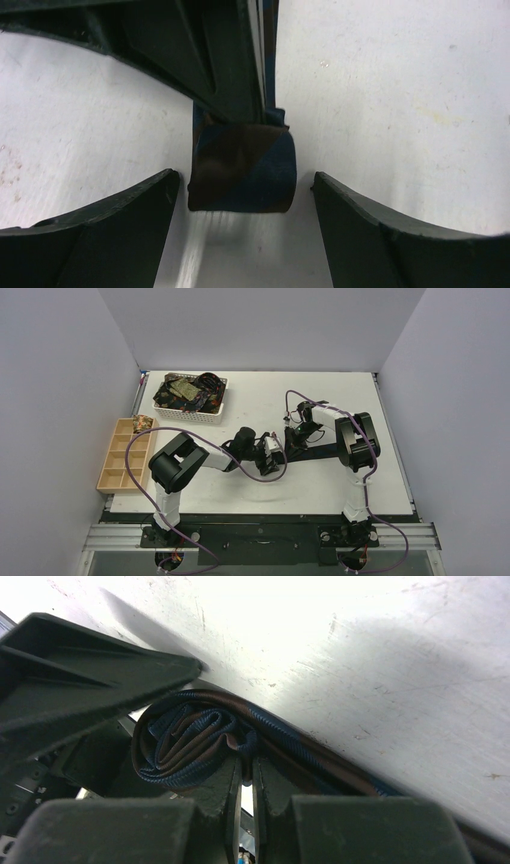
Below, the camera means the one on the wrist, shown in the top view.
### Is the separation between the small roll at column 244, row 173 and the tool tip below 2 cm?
No.

